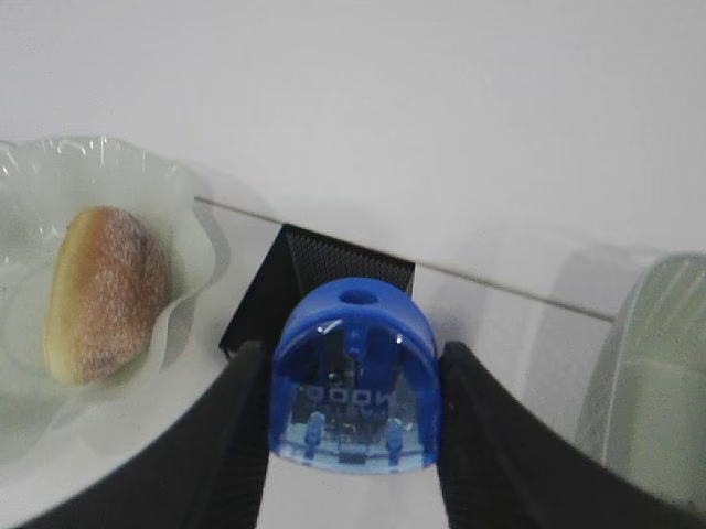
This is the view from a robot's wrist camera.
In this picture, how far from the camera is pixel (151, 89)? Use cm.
Close to 49.7 cm.

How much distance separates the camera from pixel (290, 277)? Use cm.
About 30.3 cm from the camera.

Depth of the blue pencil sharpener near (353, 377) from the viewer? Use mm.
It's about 105 mm away.

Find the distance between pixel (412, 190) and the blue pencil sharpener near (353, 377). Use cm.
Around 33.0 cm.

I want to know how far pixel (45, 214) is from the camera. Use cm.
Looks like 40.4 cm.

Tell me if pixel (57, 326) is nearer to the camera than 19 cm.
no

